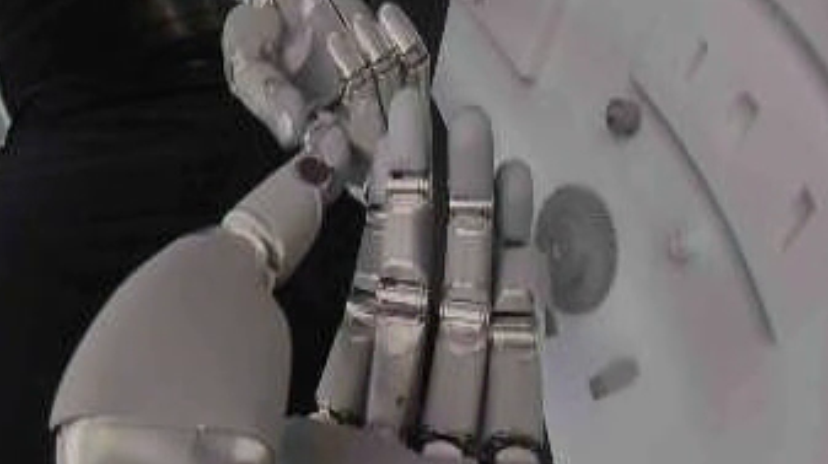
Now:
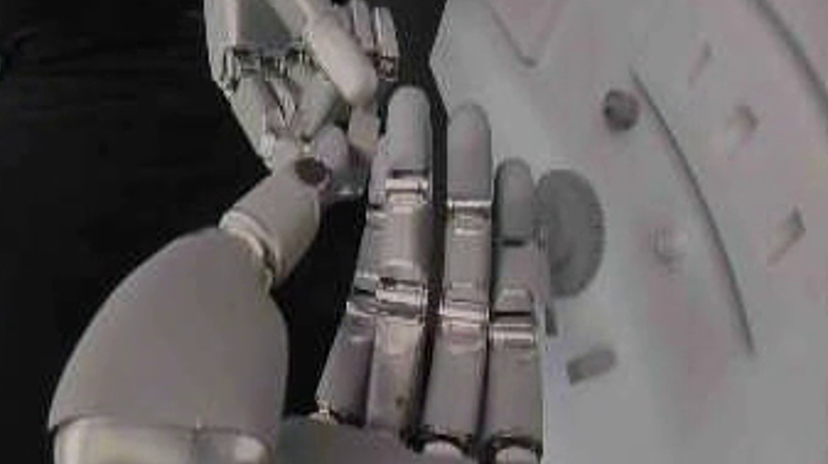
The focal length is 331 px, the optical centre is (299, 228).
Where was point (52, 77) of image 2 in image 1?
[62, 131]
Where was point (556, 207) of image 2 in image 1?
[567, 223]
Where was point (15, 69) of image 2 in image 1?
[27, 124]
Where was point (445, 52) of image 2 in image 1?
[446, 79]
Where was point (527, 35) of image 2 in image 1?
[524, 56]
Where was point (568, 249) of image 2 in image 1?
[582, 263]
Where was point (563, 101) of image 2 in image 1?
[565, 117]
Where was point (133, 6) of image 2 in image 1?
[139, 59]
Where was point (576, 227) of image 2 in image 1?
[586, 240]
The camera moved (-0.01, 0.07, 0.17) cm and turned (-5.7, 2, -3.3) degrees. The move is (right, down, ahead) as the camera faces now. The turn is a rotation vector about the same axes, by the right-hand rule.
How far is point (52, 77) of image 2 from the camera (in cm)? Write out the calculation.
Same point in image 1: (62, 131)
Lens distortion: too large to triangulate
Depth ≈ 128.8 cm
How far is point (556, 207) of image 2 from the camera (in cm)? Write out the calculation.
Same point in image 1: (567, 223)
Lens distortion: too large to triangulate
Depth ≈ 15.4 cm
